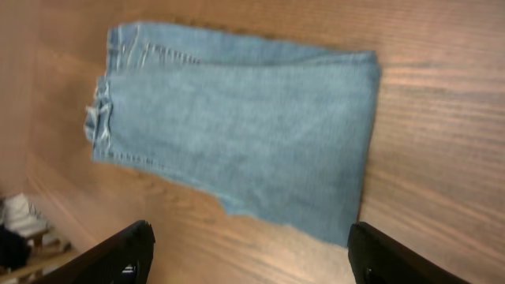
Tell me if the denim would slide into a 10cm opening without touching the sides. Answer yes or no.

no

